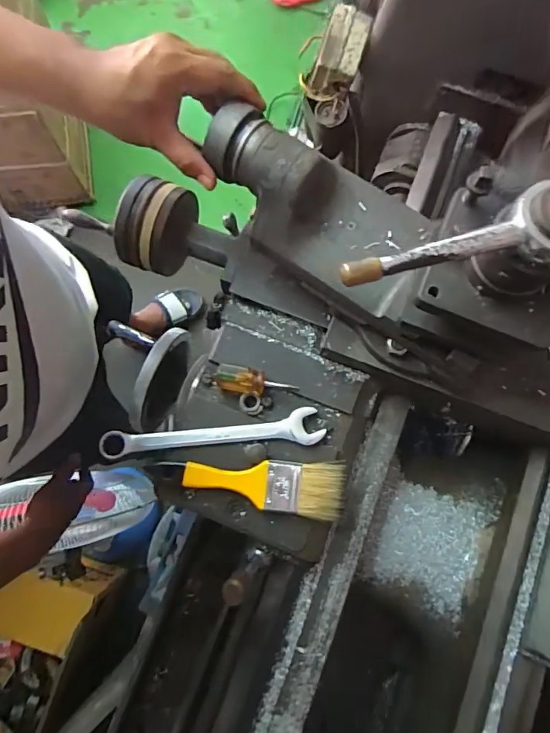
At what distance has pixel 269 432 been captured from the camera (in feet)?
1.51

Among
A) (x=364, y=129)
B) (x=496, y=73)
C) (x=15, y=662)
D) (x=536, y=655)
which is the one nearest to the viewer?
(x=536, y=655)

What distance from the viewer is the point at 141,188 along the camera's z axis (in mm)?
475

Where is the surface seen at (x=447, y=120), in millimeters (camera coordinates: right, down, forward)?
(219, -313, 571)

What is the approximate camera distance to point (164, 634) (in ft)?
2.36

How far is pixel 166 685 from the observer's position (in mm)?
681

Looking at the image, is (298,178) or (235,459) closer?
(298,178)

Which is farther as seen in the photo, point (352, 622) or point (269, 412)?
point (352, 622)

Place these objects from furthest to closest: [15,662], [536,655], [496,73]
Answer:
[15,662]
[496,73]
[536,655]

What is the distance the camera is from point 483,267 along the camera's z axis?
309 mm

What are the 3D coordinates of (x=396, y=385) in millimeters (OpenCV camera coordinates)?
(129, 20, 476)

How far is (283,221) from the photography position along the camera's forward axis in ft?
1.28

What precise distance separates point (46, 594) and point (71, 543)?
438 mm

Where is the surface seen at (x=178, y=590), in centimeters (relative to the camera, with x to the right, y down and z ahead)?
(-15.9, 37.1, 74.2)

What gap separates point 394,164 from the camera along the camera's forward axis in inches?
24.54

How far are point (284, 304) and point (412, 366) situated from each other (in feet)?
0.48

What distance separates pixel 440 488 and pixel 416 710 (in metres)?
0.46

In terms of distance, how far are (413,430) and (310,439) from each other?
42.6cm

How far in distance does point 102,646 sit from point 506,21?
1449mm

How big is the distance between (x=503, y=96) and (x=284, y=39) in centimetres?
155.7

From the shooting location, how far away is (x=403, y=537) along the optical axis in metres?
0.53

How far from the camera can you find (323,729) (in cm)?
76.5

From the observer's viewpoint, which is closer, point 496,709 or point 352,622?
point 496,709
